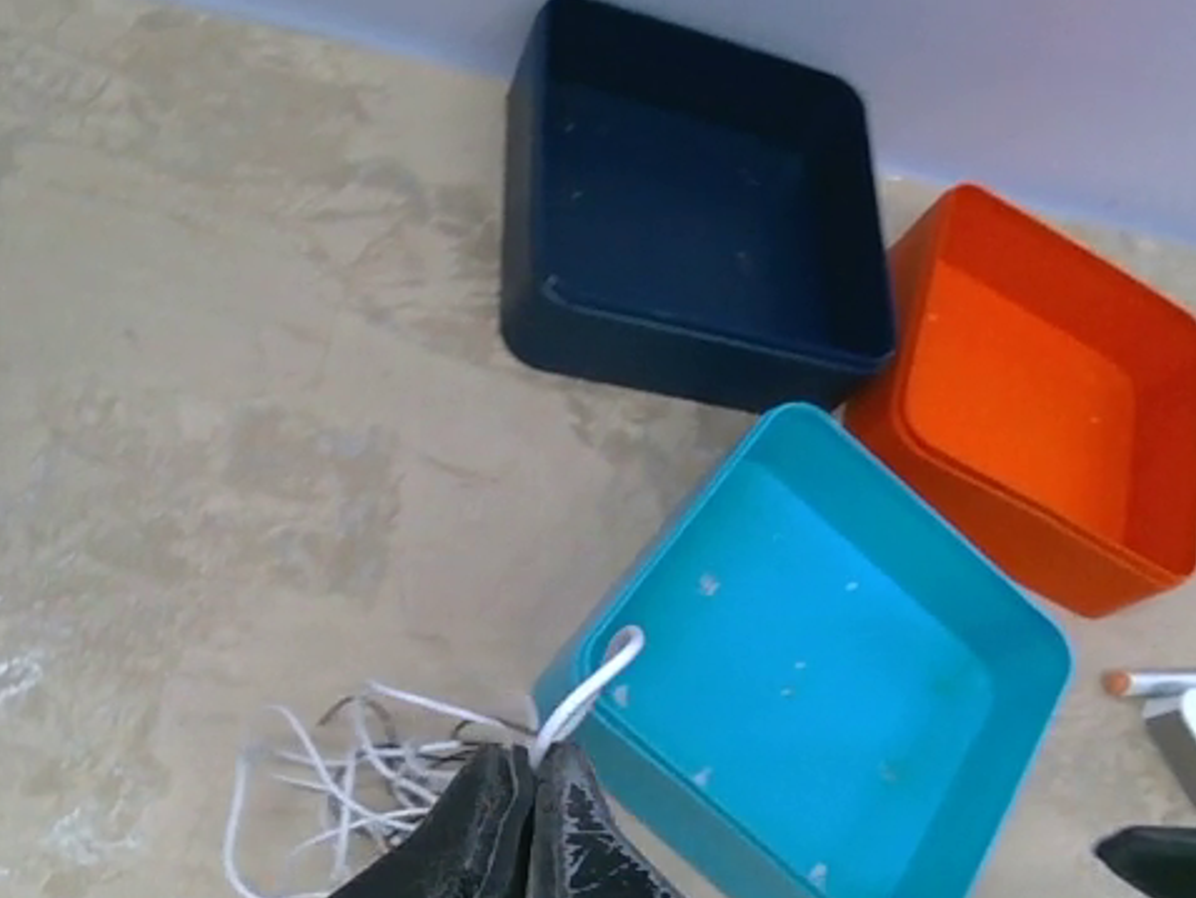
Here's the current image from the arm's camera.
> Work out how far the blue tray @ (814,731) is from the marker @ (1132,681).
They're about 19.7 cm apart.
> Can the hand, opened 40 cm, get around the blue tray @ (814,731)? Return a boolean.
true
